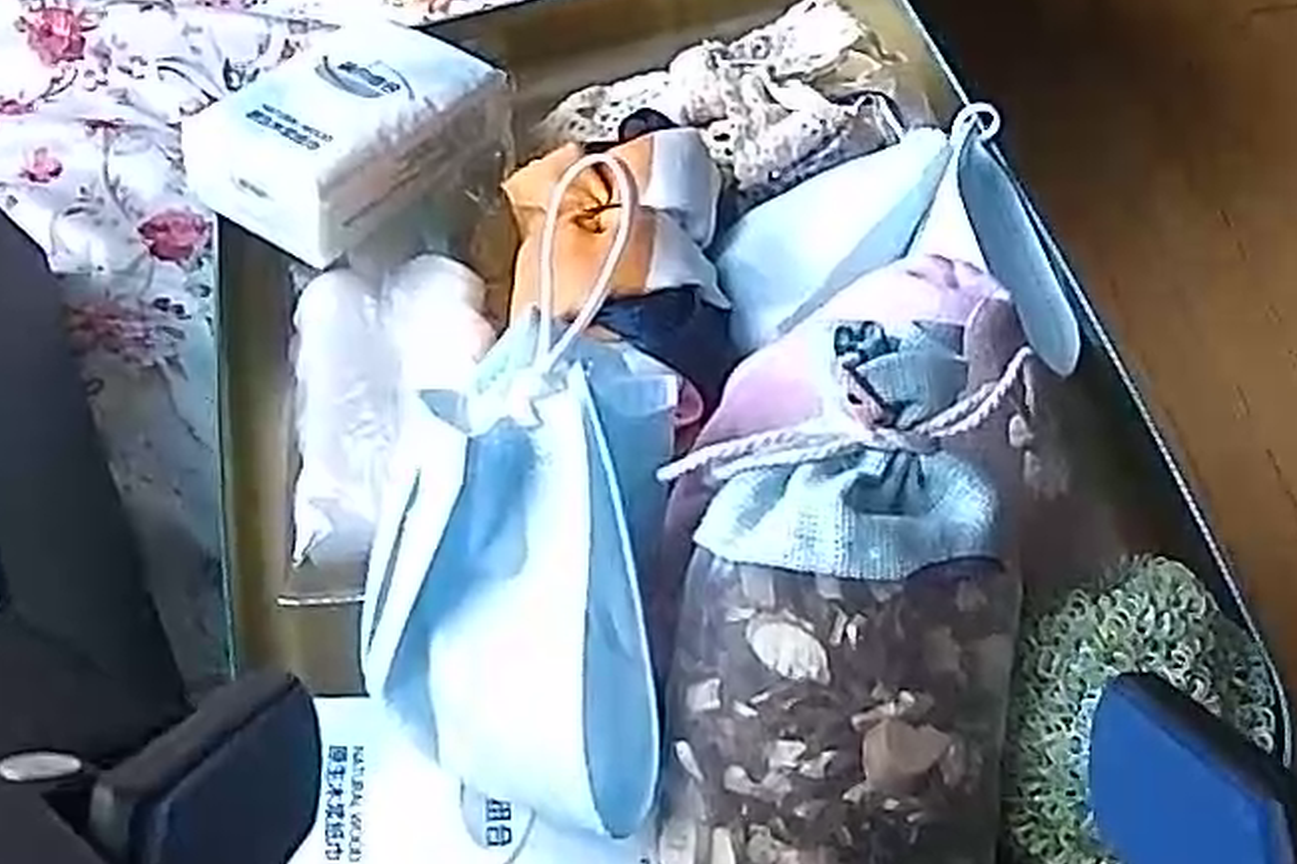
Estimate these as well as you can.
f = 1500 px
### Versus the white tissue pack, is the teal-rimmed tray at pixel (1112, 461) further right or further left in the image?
right

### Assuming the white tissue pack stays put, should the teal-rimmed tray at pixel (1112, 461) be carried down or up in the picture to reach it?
up

